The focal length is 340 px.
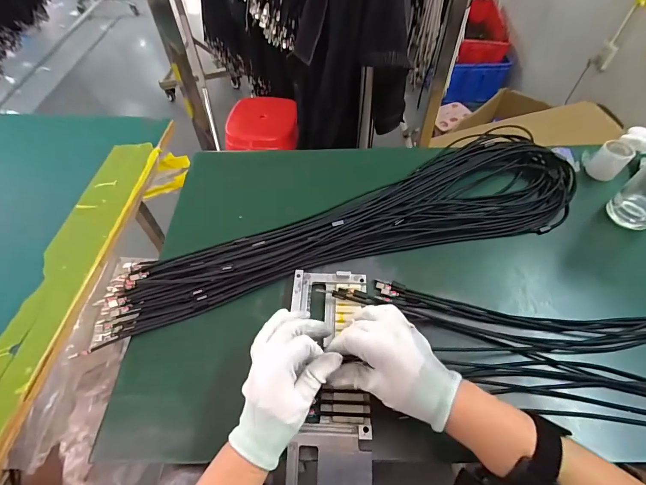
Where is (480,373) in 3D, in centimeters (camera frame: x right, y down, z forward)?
(19.1, 16.0, 41.0)

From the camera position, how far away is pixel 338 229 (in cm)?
50.9

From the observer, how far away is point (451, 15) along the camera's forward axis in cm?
87.5

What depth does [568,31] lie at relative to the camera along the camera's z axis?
1433 millimetres

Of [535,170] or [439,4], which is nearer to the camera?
[535,170]

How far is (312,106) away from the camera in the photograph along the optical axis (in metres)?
0.943

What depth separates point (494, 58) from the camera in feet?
5.324

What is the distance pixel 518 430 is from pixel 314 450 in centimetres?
19.8

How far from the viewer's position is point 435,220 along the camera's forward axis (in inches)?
20.60

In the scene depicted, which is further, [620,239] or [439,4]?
[439,4]

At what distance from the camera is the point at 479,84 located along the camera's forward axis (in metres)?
1.713

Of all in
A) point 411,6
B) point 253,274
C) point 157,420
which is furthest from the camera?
point 411,6

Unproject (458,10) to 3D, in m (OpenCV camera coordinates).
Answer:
(0.345, -0.591, 0.857)

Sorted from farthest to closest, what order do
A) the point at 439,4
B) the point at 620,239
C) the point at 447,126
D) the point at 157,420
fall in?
the point at 447,126 > the point at 439,4 > the point at 620,239 > the point at 157,420

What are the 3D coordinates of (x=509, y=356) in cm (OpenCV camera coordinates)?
(22.8, 14.0, 41.3)

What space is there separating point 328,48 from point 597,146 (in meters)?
0.582

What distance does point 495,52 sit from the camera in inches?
63.09

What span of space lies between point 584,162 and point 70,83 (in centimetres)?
278.2

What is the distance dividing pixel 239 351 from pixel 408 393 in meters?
0.214

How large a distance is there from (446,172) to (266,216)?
379mm

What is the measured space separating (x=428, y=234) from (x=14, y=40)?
2.511 metres

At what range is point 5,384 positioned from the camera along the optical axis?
0.391 metres
